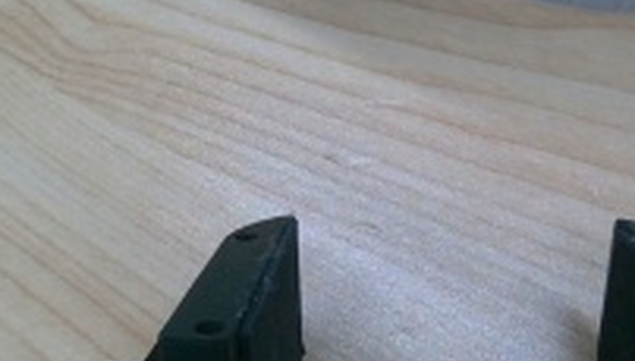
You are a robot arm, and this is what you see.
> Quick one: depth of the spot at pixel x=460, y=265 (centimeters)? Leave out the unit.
11.3
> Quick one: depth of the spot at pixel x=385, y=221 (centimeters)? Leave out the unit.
12.0
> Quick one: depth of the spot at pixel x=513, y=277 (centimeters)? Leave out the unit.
11.1
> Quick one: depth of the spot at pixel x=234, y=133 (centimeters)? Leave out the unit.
13.4
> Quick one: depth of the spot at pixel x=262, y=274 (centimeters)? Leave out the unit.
8.0
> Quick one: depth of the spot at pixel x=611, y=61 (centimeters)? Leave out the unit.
13.7
